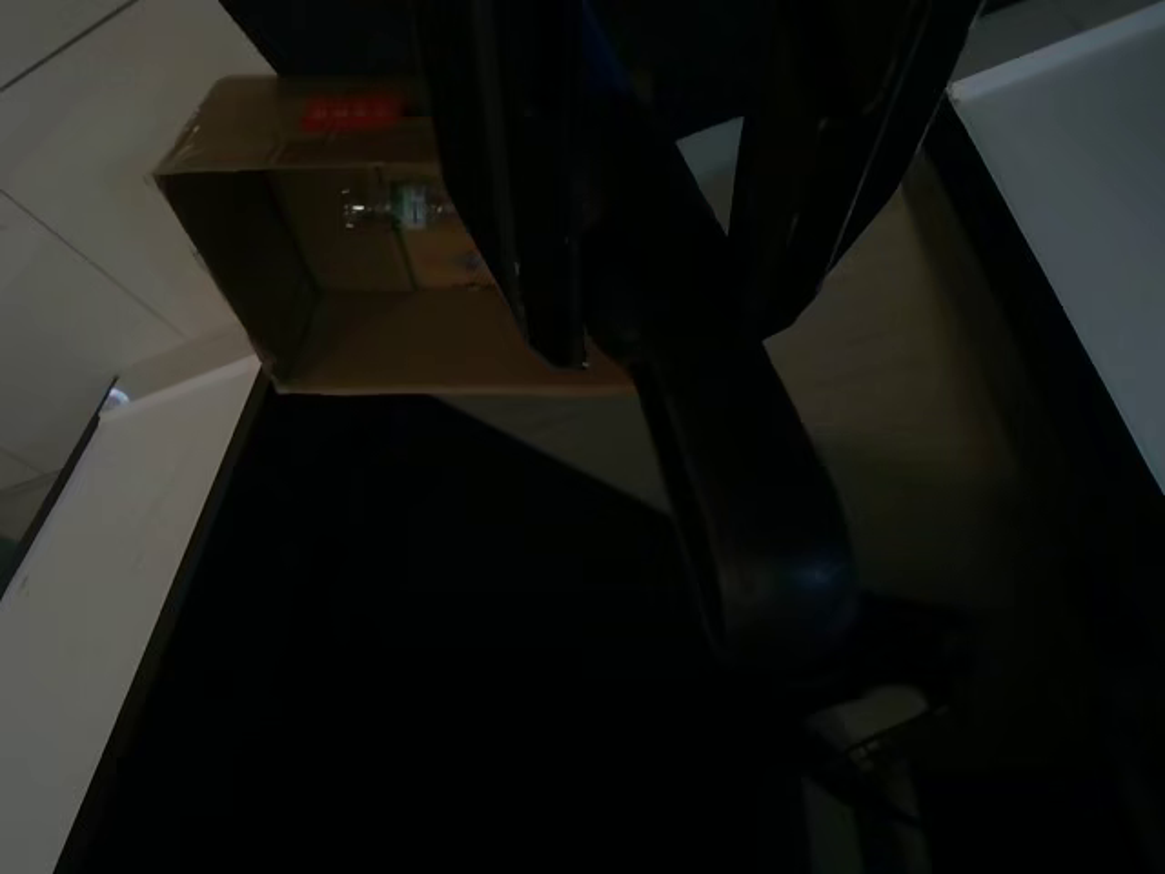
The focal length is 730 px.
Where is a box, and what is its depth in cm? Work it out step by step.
Location: (377, 308)
Endpoints: (258, 354), (448, 218)
Size in pixels = sqrt((448 - 258)^2 + (354 - 218)^2) = 234 px
Actual size: about 24.8 cm
Depth = focal length * actual size / size in pixels = 730 * 24.8 / 234 = 77.4 cm
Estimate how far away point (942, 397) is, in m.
0.908
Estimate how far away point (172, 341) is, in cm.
96.7
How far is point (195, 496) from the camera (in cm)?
82.2
